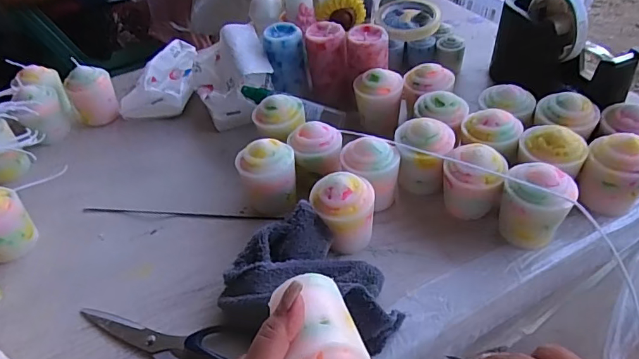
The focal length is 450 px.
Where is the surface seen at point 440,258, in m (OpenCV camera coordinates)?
(0.112, 0.073, 0.418)

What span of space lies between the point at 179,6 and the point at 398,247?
3.943ft

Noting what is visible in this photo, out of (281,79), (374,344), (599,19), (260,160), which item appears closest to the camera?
(374,344)

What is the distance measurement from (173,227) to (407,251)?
24.7 cm

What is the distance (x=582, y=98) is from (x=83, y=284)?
20.46 inches

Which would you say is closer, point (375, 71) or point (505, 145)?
point (505, 145)

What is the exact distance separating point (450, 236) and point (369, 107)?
0.605ft

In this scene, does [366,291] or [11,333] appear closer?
[366,291]

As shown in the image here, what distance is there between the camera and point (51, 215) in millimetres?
497

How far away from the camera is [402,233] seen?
0.44 metres

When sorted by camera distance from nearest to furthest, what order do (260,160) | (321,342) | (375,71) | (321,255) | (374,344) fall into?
(321,342), (374,344), (321,255), (260,160), (375,71)

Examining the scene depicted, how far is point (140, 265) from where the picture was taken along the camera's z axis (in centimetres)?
44.5

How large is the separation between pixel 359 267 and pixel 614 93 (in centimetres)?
32.4

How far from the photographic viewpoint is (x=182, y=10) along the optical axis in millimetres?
1358

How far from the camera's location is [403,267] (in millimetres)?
415

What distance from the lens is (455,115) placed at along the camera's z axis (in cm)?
47.4

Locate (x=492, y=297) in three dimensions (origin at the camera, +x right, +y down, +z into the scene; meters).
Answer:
(0.147, 0.100, 0.384)

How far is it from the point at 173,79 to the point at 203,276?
32.5cm

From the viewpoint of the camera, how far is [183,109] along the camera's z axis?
24.17 inches

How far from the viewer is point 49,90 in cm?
57.6

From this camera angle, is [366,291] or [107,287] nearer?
[366,291]

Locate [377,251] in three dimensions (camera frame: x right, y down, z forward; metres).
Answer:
(0.055, 0.068, 0.428)

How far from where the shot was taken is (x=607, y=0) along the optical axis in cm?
233.5
